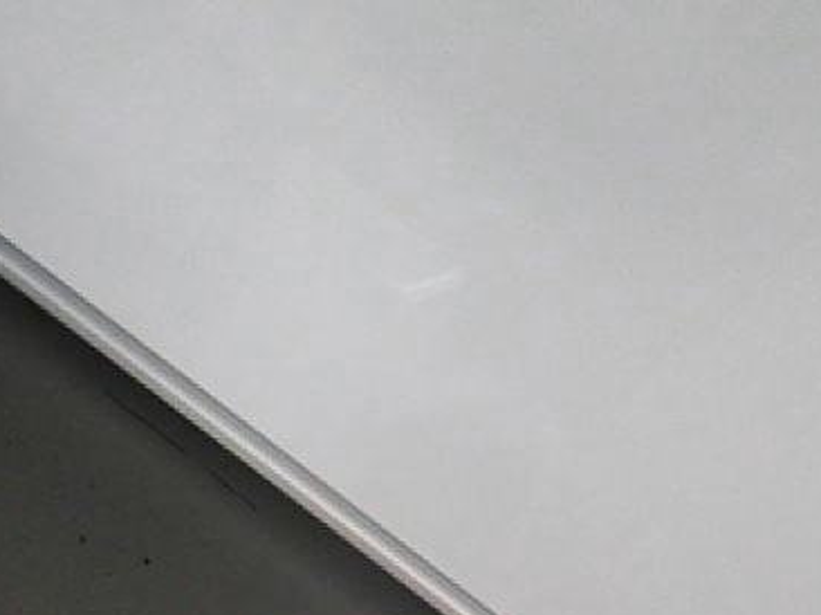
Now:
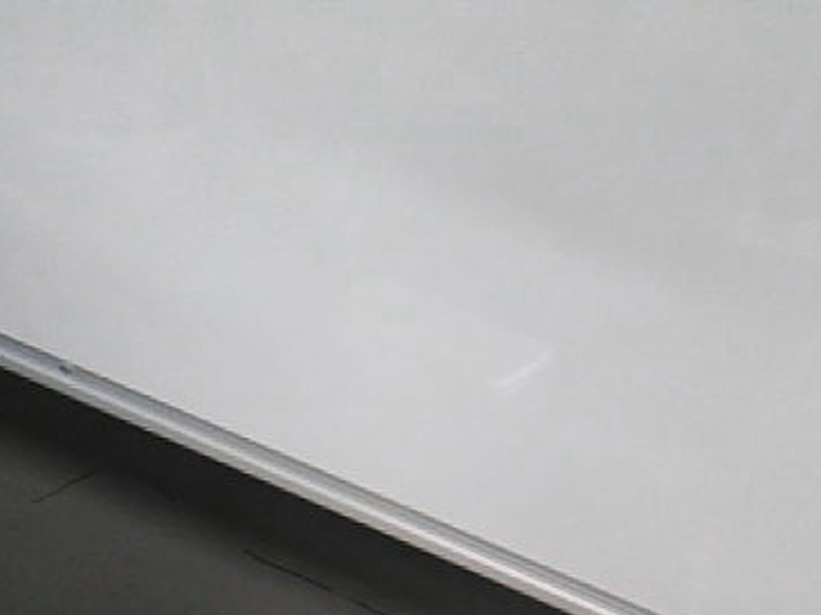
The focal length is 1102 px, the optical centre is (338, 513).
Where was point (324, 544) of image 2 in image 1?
hidden
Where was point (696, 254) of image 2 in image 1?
[640, 304]
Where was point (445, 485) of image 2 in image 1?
[329, 444]
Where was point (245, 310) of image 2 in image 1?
[167, 210]
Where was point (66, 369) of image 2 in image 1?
out of view
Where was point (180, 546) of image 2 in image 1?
[39, 369]
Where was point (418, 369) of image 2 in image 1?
[333, 326]
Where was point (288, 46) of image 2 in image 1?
out of view
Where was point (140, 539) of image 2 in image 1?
out of view
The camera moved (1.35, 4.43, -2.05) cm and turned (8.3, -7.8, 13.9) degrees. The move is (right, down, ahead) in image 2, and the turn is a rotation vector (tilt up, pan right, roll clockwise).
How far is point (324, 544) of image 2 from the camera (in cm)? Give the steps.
Same point in image 1: hidden, so can't triangulate
Depth by eye ≈ 123.1 cm
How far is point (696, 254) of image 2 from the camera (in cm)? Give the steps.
Same point in image 1: (640, 304)
Lens distortion: small
With the camera's turn undone = (640, 304) rotated by (-8.3, 7.8, -13.9) degrees = (756, 373)
Shift in y = 373 - 254 = 119 px
Pixels from centre = 373 - 513 = -140 px
Depth = (focal length · move down - pixels from centre · move ahead) / shift = (1102 · 4.43 - (-140) · (-2.05)) / 119 = (4881.86 - 287) / 119 = 4594.86 / 119 = 38.6 cm
